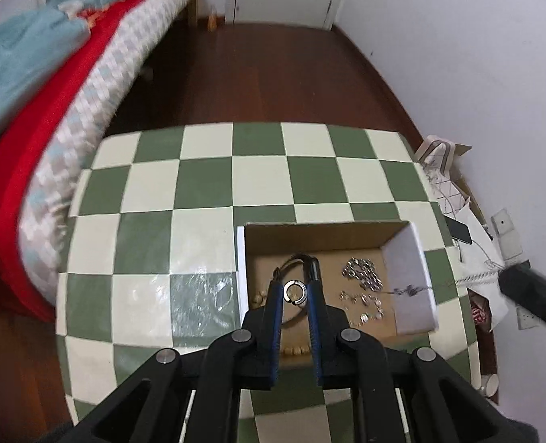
Question: Which one is closer up, pixel <284, 337> or pixel <135, 407>?
Answer: pixel <135, 407>

Question: hey which is further back, pixel <330, 358> or pixel <262, 165>
Answer: pixel <262, 165>

Question: Determine whether pixel <132, 268> is positioned farther from the camera than pixel <208, 55>. (yes/no)
Answer: No.

Question: Where along the depth axis is pixel <401, 283>, counting from the camera in centimetres? Leave out the unit.
Answer: 24.5

Question: So how far is pixel <284, 337> from pixel <401, 283> in centimetres? Leave out the unit.
Answer: 14.3

